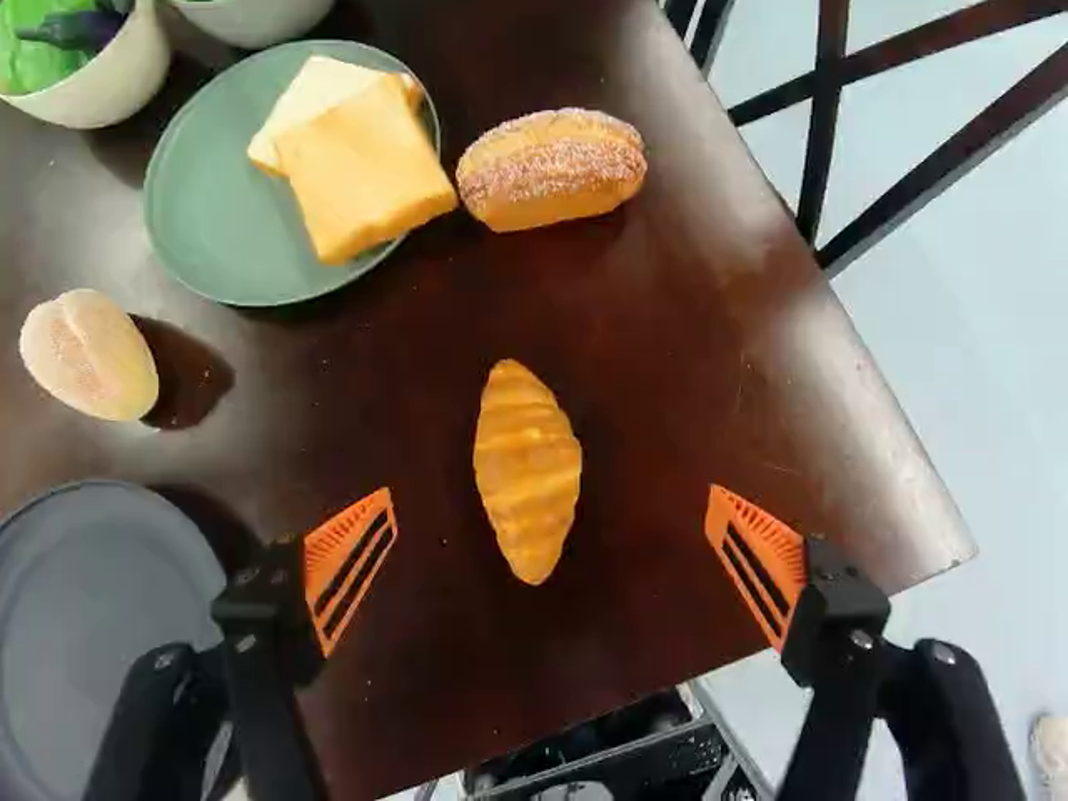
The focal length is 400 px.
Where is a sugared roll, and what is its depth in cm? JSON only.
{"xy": [553, 167], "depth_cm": 26.2}
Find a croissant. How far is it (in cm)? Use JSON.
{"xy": [528, 471], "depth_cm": 23.3}
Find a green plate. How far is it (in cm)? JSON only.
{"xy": [217, 201], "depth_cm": 32.4}
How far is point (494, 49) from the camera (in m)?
0.351
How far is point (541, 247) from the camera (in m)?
0.311
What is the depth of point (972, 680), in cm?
9.2
